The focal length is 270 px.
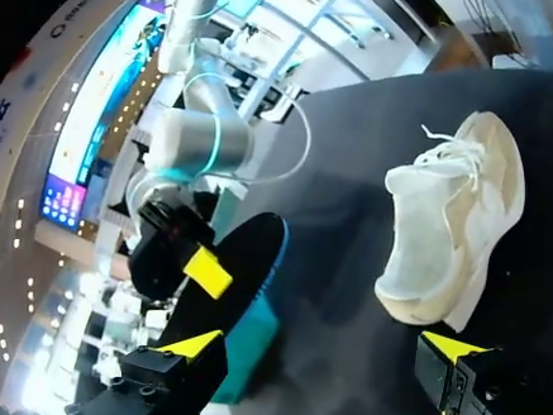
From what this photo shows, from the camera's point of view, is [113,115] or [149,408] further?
[113,115]

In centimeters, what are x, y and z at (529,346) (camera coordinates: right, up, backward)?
(25.0, -13.6, -14.9)

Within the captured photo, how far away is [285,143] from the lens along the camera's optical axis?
98.9 centimetres

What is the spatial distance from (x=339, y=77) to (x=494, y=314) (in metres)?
2.971

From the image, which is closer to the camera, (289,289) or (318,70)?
(289,289)

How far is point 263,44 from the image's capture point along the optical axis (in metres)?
4.045

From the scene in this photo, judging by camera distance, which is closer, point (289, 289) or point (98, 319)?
point (289, 289)

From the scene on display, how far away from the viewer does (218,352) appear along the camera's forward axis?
0.093 m

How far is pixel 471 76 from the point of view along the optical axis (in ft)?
1.160

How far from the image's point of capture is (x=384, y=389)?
27.6cm

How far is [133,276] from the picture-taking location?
0.869 ft

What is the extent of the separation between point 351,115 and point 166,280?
59.3 centimetres

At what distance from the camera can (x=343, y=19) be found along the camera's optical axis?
2.771 meters

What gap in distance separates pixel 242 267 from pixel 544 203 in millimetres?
336

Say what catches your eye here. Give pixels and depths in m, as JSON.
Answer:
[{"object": "insole", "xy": [242, 257], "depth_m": 0.213}]

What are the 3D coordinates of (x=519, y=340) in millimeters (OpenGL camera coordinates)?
(245, -133, -163)

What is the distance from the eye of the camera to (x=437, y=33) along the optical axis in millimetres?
1523

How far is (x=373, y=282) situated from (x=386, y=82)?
49.7 centimetres
